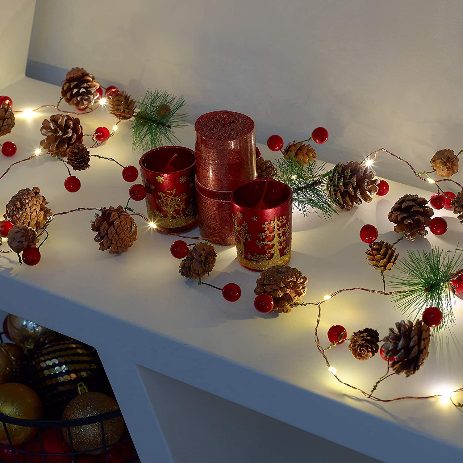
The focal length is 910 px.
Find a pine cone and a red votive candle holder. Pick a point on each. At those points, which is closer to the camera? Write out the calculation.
Pine cone: pixel (407, 346), depth ≈ 73.0 cm
Red votive candle holder: pixel (262, 223), depth ≈ 82.8 cm
Compare the depths: 73.0 < 82.8
Closer: pine cone
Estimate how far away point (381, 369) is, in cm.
77.4
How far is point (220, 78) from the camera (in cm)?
109.1
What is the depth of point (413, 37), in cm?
93.6
